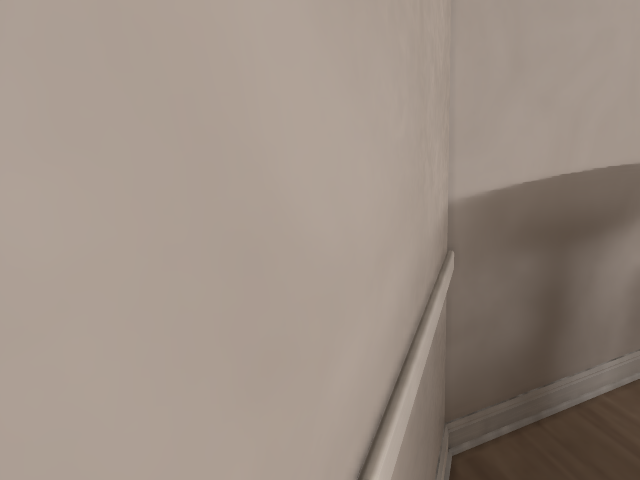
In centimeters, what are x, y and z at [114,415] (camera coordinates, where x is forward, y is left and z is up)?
(11.6, 7.7, -6.6)

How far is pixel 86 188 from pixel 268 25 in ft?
0.47

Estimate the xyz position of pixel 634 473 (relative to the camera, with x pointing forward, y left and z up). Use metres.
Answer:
(1.108, -1.128, -0.838)

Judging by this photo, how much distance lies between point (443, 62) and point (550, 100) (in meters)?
0.49

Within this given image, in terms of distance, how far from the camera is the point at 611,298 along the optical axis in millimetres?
1326

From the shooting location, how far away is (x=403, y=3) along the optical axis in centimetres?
42.4

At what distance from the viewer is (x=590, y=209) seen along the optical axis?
3.781 ft

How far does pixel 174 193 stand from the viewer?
13.3cm

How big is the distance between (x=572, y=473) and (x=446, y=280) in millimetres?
982

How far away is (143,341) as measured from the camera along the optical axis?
125 millimetres

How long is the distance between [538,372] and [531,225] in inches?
26.68

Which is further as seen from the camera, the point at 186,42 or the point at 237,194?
the point at 237,194

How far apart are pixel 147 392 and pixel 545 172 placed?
1275 millimetres

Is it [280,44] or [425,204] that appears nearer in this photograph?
[280,44]

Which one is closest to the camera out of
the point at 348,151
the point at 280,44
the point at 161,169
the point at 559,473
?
the point at 161,169

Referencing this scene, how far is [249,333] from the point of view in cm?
18.1

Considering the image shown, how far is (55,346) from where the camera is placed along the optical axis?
9.9cm

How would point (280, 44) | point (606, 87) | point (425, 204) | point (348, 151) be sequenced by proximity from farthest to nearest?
point (606, 87), point (425, 204), point (348, 151), point (280, 44)

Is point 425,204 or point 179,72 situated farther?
point 425,204

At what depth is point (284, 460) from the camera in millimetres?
220

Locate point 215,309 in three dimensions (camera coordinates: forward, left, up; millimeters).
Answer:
(157, 53, -35)

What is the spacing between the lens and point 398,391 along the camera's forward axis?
0.47 meters

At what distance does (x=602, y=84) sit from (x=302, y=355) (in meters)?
1.37
